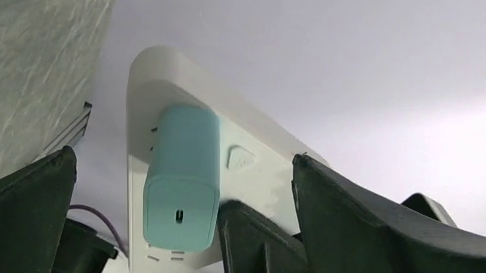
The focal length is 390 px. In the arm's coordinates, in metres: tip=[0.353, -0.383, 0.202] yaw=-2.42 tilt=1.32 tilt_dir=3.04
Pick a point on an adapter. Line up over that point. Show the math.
Adapter: pixel (182, 176)
Spot straight below the gripper: (182, 160)
Offset right in the image ≈ -0.004 m
Offset up in the image ≈ 0.011 m, ignoring height (the point only appears below the landing spot because of the viewpoint)
Image right, in the arm's axes = (cos(yaw), sin(yaw)) = (cos(-2.42), sin(-2.42)) = (-0.751, -0.661)
Image up, in the arm's axes = (-sin(yaw), cos(yaw)) = (0.661, -0.751)
Move = offset right × image right + offset up × image up = -0.004 × (-0.751, -0.661) + 0.011 × (0.661, -0.751) = (0.010, -0.006) m
Target = tip + move = (0.353, -0.383) + (0.010, -0.006) = (0.363, -0.389) m
Distance to move = √(0.010² + (-0.006)²) = 0.012 m
Lined up before the move (within 0.02 m)? 0.012 < 0.02, so yes
